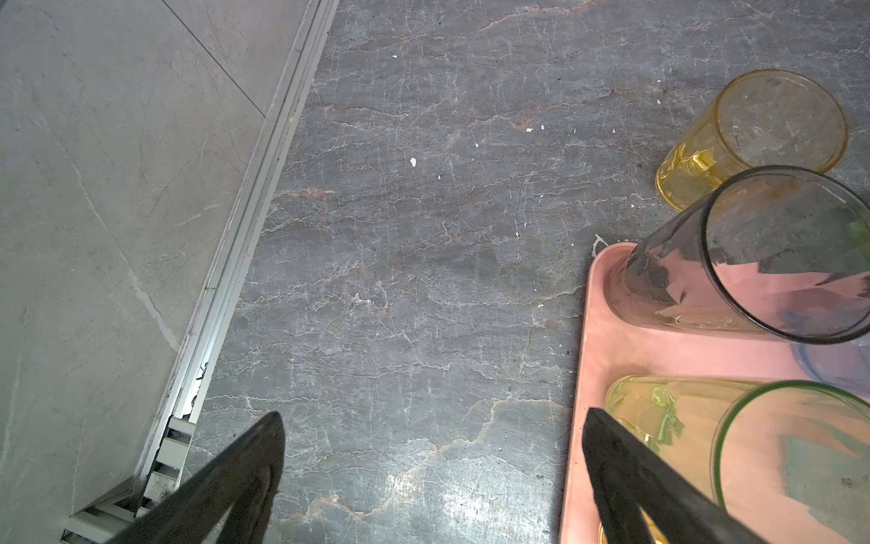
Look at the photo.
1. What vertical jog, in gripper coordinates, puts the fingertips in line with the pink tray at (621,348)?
0.100 m down
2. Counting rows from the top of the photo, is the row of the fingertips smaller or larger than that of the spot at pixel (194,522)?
smaller
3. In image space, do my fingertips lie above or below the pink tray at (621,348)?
below
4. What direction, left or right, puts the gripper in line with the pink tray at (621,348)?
right
